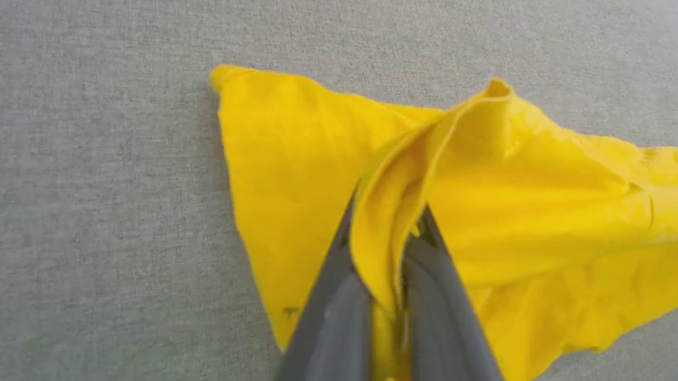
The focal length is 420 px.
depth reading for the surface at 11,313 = 14.0 centimetres
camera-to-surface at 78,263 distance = 15.0 centimetres
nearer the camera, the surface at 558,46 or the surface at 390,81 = The surface at 390,81
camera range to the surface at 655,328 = 25.2 centimetres
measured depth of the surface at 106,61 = 16.9 centimetres
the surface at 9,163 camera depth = 15.0 centimetres
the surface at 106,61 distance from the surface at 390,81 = 13.0 centimetres
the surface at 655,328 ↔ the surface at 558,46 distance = 20.4 centimetres
